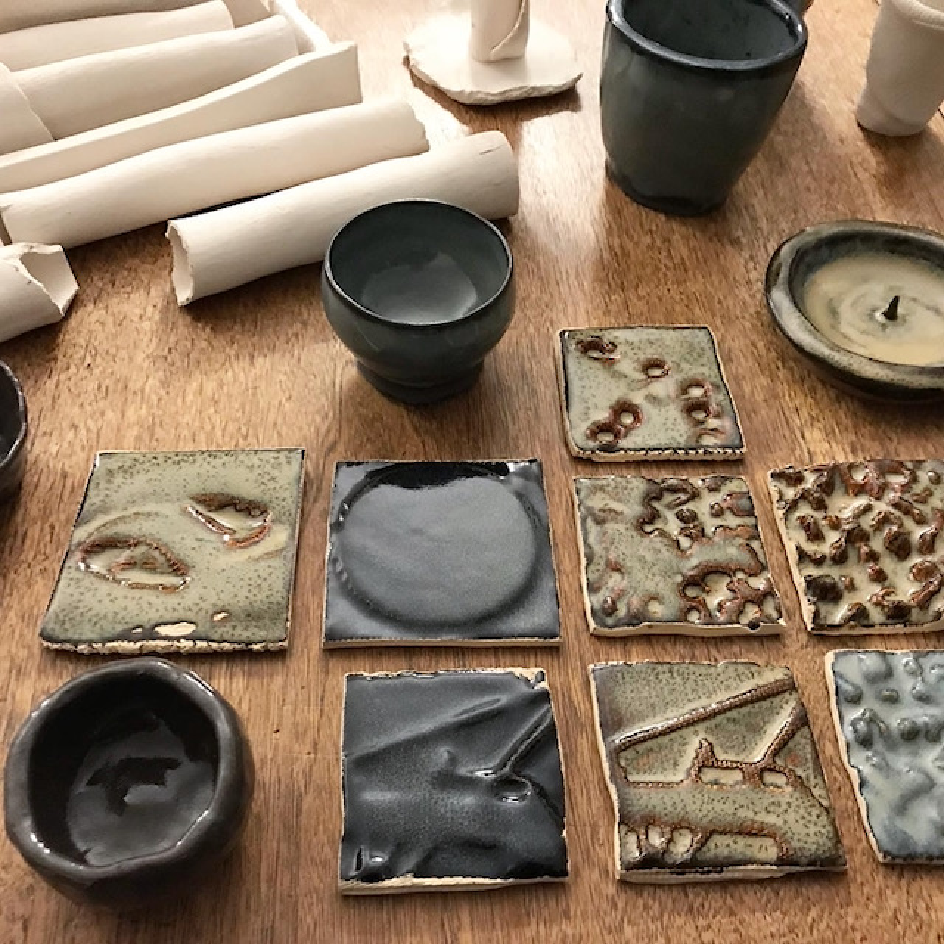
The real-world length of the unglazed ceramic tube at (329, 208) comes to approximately 16.7 cm.
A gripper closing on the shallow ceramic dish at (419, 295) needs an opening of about 9.0 cm.
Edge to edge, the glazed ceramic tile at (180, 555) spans 8.8 cm.
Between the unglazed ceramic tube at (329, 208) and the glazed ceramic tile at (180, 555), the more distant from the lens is the unglazed ceramic tube.
